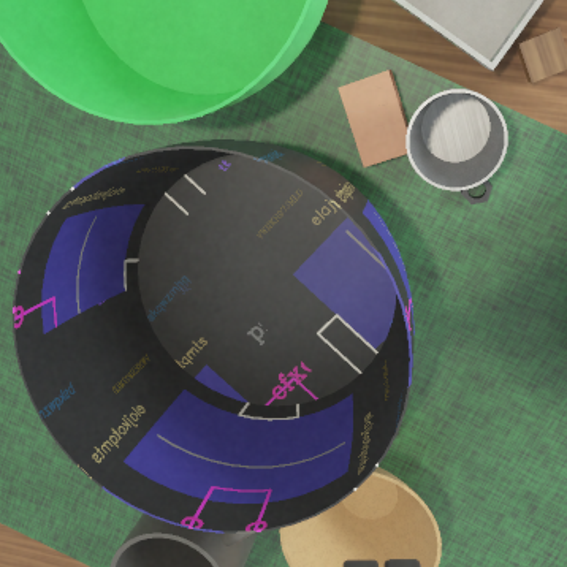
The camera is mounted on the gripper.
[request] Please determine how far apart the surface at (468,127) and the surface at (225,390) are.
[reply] 23.4 cm
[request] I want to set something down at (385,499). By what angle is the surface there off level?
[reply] 0°
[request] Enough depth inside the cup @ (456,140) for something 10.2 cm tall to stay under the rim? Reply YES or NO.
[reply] NO
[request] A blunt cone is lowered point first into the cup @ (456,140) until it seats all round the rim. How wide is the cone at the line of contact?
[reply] 4.5 cm
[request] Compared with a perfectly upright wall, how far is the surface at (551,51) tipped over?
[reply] 90°
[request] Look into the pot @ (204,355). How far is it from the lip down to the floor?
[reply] 11.5 cm
